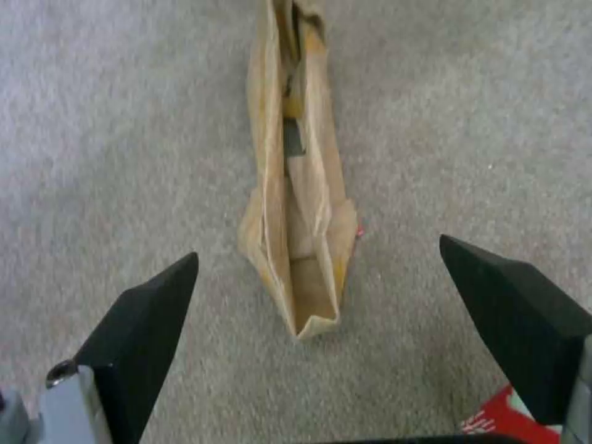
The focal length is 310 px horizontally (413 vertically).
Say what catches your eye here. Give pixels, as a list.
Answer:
- wad [296, 216]

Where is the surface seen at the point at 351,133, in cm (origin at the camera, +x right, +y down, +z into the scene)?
(4.2, -4.8, 23.3)

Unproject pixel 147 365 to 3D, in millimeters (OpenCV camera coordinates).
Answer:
(-43, 33, 88)

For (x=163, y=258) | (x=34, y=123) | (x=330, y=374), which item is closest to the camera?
(x=330, y=374)

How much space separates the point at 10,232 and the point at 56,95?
0.094 metres

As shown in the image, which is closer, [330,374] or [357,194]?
[330,374]

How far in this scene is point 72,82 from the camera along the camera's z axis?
26.1cm

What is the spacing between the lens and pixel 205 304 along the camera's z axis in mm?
198

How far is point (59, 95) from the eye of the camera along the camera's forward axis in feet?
0.843

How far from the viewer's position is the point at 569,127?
22.6 centimetres

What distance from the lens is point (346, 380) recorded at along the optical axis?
181 mm

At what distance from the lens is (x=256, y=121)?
211 mm

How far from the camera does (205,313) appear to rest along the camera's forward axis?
0.196 m

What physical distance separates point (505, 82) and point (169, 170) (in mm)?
269

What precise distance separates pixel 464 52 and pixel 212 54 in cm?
21.3

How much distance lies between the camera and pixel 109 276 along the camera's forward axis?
206 millimetres

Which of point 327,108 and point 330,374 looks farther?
point 327,108

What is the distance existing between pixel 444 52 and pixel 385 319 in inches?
6.99
